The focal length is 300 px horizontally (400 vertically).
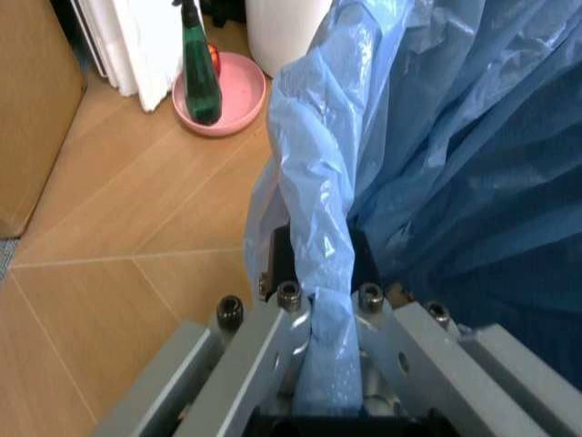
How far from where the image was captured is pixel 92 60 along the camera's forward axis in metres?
0.72

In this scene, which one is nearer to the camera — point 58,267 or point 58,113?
point 58,267

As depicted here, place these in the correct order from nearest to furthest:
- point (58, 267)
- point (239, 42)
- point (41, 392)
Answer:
1. point (41, 392)
2. point (58, 267)
3. point (239, 42)

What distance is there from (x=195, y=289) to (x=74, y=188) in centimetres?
29.8

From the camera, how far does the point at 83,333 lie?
0.44 meters

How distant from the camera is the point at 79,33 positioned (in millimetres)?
678

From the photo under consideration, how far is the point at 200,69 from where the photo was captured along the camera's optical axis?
1.885 feet

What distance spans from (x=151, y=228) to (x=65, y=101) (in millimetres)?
309

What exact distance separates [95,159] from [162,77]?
18.8cm

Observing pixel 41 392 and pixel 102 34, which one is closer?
pixel 41 392

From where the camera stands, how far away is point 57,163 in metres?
0.58

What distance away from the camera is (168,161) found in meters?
0.60

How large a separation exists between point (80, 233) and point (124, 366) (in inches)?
8.34

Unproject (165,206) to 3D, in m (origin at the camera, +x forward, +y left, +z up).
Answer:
(0.549, 0.233, 0.020)

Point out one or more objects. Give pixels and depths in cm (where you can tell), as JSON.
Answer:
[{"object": "crinkled light-blue bag", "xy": [436, 154]}, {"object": "green spray bottle", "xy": [201, 78], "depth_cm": 58.4}]

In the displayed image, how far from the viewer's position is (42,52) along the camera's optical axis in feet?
1.80

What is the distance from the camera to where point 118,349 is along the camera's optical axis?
434mm

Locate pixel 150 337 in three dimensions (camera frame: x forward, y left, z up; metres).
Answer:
(0.443, 0.210, -0.132)
